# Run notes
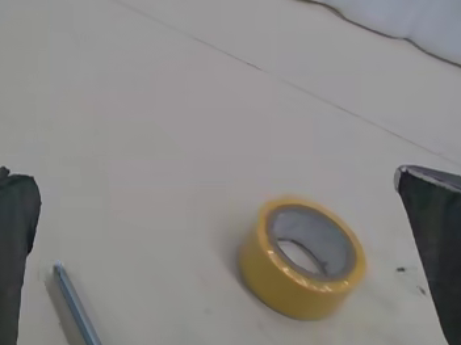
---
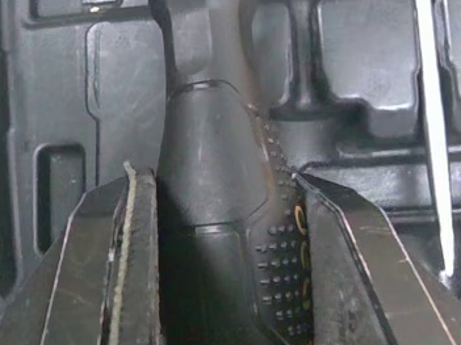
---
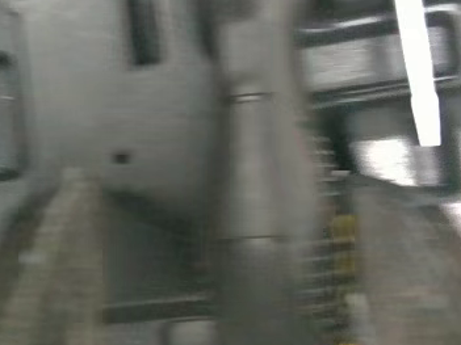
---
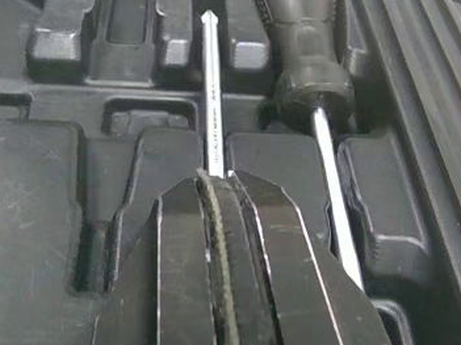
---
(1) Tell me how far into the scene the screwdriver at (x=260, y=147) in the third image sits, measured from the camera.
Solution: The depth is 87 millimeters.
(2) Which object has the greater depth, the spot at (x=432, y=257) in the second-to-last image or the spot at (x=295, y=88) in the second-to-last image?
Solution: My answer is the spot at (x=295, y=88) in the second-to-last image.
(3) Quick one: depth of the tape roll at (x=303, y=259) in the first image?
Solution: Roughly 206 millimeters.
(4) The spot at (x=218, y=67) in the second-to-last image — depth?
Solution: Estimated at 92 millimeters.
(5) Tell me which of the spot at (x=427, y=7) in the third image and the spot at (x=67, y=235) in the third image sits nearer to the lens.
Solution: The spot at (x=67, y=235) in the third image is nearer.
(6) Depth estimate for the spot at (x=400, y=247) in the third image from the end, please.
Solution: Somewhere near 69 millimeters.
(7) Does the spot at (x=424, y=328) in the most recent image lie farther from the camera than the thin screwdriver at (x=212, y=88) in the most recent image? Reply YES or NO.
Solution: NO
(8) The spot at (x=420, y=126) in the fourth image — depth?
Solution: Around 126 millimeters.
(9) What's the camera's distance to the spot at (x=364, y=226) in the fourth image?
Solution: 114 millimeters.
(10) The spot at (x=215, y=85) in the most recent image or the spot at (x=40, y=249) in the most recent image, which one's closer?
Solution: The spot at (x=40, y=249) in the most recent image is closer.
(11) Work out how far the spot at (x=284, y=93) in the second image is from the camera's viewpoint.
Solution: Looks like 124 millimeters.
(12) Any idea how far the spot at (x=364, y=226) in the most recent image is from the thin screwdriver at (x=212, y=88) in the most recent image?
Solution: Close to 51 millimeters.
